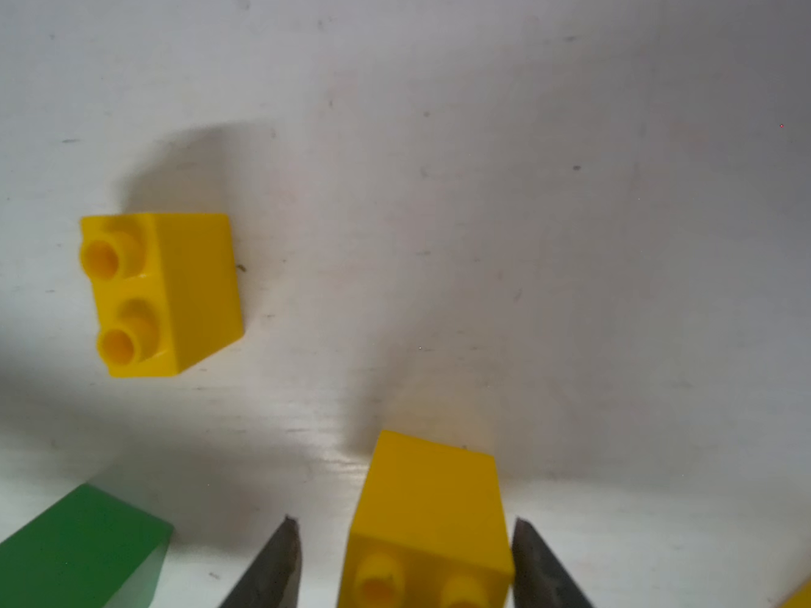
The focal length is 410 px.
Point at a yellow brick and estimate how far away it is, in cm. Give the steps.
Position in the image: (426, 563)
Edges: (346, 551), (511, 580)
Size in the image = sqrt((511 - 346)^2 + (580 - 551)^2) = 168 px
Real size: about 3.0 cm
Distance from the camera = focal length * real size / size in the image = 410 * 3.0 / 168 = 7.3 cm
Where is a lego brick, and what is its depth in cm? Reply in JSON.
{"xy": [158, 260], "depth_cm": 8.2}
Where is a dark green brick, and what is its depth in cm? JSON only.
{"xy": [64, 580], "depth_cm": 10.5}
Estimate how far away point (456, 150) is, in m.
0.10
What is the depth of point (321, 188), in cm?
10.1
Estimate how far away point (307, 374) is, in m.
0.11
